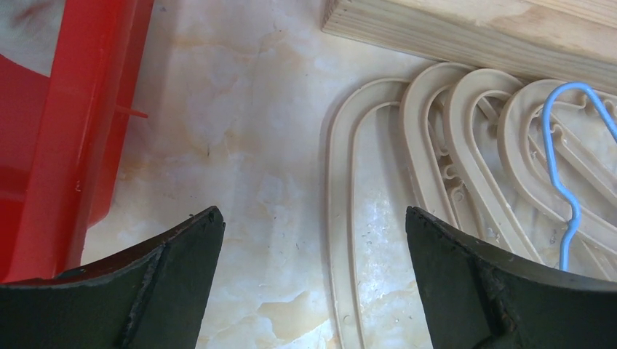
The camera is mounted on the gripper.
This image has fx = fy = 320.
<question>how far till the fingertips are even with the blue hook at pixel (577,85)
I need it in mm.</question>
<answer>74 mm</answer>
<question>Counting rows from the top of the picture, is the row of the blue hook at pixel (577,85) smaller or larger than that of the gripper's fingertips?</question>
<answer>smaller</answer>
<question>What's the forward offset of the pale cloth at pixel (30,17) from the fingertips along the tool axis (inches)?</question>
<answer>1.0 in</answer>
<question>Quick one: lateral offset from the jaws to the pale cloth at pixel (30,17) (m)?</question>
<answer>0.095 m to the left</answer>
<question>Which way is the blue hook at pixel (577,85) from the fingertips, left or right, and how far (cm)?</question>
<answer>15.2 cm to the right</answer>
